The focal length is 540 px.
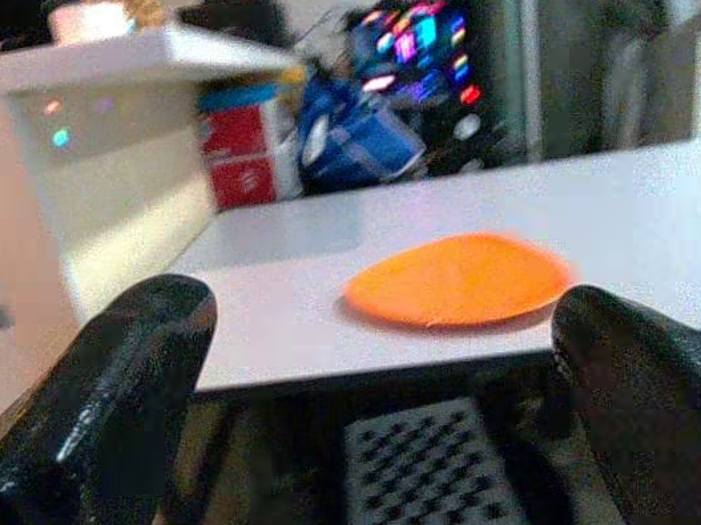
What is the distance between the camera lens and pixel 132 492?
0.230 feet

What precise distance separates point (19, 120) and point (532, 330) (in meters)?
0.590

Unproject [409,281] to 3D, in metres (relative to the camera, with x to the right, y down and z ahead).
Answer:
(0.065, 0.021, 0.608)

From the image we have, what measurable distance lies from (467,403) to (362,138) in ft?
2.064

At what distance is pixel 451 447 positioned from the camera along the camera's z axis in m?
1.060

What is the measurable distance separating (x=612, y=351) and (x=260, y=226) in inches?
36.25

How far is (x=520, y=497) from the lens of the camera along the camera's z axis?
3.021 feet

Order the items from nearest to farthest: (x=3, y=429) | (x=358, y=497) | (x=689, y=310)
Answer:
(x=3, y=429), (x=689, y=310), (x=358, y=497)

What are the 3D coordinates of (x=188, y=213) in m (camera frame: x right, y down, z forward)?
(-0.316, -0.096, 1.051)

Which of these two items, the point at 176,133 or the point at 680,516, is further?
the point at 176,133

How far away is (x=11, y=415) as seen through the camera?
6.2 cm

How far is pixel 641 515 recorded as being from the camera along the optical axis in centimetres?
7.7

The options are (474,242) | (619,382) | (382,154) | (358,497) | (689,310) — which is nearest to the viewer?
(619,382)

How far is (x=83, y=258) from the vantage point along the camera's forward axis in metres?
0.684

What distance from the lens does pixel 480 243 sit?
0.667m

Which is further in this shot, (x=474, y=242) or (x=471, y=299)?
(x=474, y=242)

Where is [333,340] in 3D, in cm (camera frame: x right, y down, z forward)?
(-1.6, 7.4, 51.8)

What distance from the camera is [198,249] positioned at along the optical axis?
903 millimetres

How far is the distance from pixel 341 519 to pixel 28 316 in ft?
2.026

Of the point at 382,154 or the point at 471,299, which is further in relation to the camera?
the point at 382,154

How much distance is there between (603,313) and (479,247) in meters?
0.583

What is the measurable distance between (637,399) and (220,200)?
1.192m

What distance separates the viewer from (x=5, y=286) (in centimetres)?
62.2
